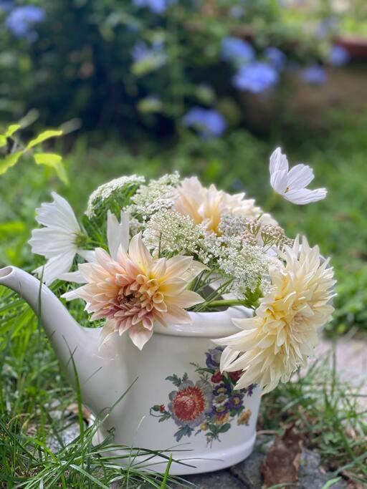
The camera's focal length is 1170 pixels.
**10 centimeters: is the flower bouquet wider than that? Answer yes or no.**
yes

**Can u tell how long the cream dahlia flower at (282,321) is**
13.0 centimeters

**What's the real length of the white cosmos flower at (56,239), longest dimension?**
7.7 centimeters

